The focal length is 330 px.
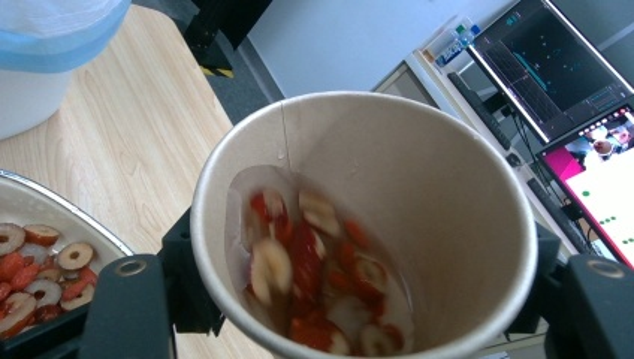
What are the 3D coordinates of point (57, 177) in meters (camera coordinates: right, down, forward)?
(-0.253, -0.002, 0.315)

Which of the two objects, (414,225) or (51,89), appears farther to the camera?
(51,89)

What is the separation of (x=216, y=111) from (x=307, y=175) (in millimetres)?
446

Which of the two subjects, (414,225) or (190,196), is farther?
(190,196)

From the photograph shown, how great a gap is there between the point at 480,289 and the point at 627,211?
1.712 m

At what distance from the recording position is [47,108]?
0.315 m

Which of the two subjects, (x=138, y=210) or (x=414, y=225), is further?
(x=138, y=210)

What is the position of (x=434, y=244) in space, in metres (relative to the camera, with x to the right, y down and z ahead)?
(0.038, 0.021, 0.104)

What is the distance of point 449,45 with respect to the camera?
134.4 centimetres

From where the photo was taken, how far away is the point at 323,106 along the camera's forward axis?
101mm

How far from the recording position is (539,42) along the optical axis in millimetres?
1413

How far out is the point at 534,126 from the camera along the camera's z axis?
1.471m

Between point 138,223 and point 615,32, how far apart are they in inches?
81.57

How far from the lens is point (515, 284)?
0.205 feet

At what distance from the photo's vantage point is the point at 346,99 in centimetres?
10.0

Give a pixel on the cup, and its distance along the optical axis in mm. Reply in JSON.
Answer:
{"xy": [450, 196], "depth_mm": 95}

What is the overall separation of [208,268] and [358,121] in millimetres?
66

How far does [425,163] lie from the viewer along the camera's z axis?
10.1 cm
